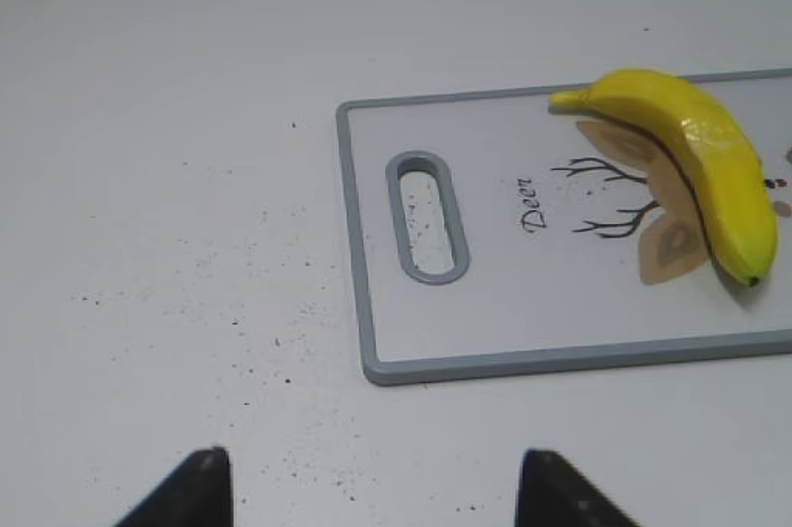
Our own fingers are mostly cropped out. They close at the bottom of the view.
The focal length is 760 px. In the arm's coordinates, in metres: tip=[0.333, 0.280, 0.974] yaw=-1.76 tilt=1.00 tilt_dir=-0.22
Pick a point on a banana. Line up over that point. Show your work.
Banana: pixel (656, 102)
Spot straight below the gripper: below the picture
Error right in the picture ≈ 0.184 m
Error up in the picture ≈ 0.336 m
Picture right, in the arm's axes = (cos(yaw), sin(yaw)) = (cos(-1.76), sin(-1.76)) = (-0.188, -0.982)
Picture up, in the arm's axes = (-sin(yaw), cos(yaw)) = (0.982, -0.188)
Move = error right × picture right + error up × picture up = 0.184 × (-0.188, -0.982) + 0.336 × (0.982, -0.188) = (0.295, -0.244) m
Goal = tip + move = (0.333, 0.280) + (0.295, -0.244) = (0.628, 0.036) m
Distance to move = √(0.295² + (-0.244)²) = 0.383 m
Lined up before moving (within 0.02 m)? 0.383 ≥ 0.02, so no
